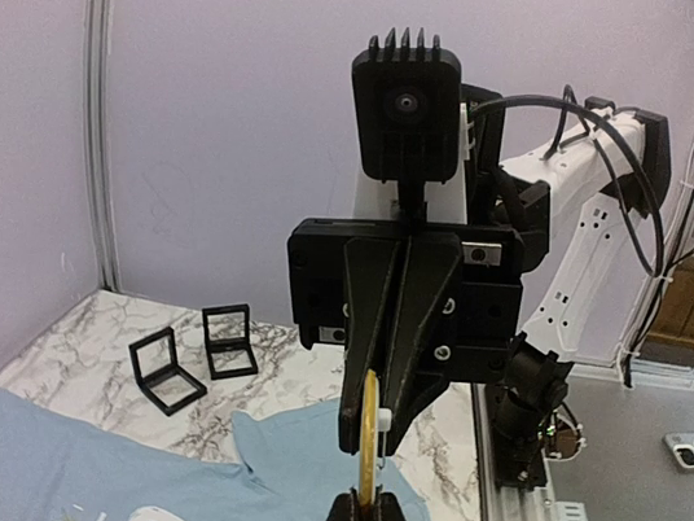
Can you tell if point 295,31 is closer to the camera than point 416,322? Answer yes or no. no
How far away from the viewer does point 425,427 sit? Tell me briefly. Maybe 0.535 meters.
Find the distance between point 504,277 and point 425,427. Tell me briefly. Best guess: 0.412 meters.
